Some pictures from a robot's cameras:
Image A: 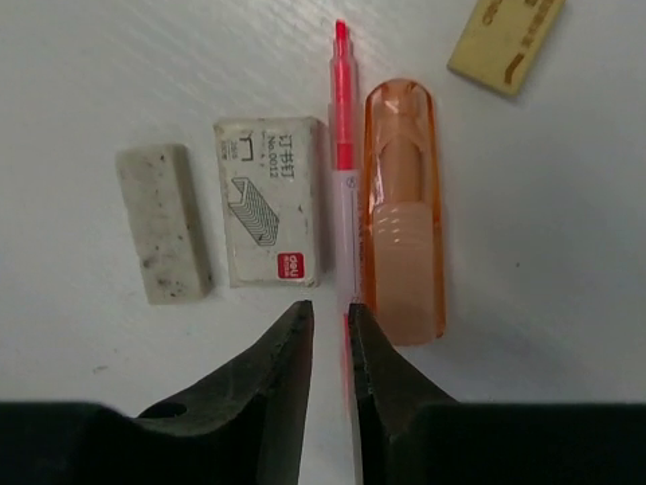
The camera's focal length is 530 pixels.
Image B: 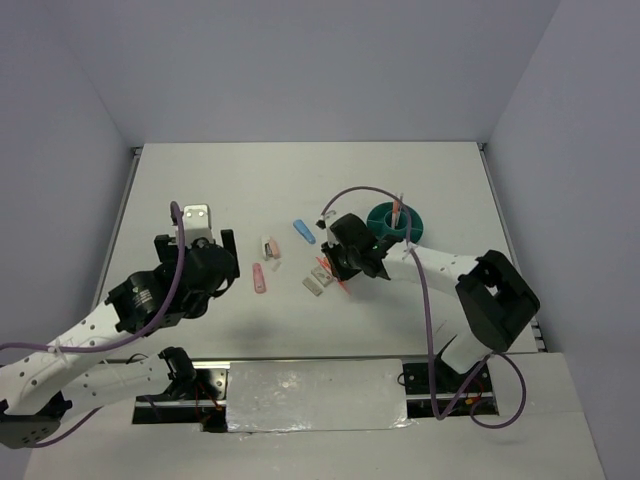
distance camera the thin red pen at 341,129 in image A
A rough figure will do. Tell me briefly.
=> 17cm or so.
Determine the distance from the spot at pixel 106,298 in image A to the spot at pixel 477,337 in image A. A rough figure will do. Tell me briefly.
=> Around 14cm, point to point.
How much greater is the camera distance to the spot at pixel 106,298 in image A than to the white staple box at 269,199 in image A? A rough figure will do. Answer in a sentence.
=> Depth difference is 4cm.
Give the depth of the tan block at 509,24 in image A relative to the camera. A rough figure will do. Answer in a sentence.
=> The tan block at 509,24 in image A sits about 14cm away.
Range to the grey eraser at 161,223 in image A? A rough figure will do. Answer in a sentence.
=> It's roughly 18cm from the lens.
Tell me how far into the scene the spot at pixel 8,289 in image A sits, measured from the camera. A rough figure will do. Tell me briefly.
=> Roughly 21cm from the viewpoint.
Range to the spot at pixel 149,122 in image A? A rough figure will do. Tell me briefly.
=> Approximately 18cm.
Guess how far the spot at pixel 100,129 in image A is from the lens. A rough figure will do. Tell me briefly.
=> 18cm.
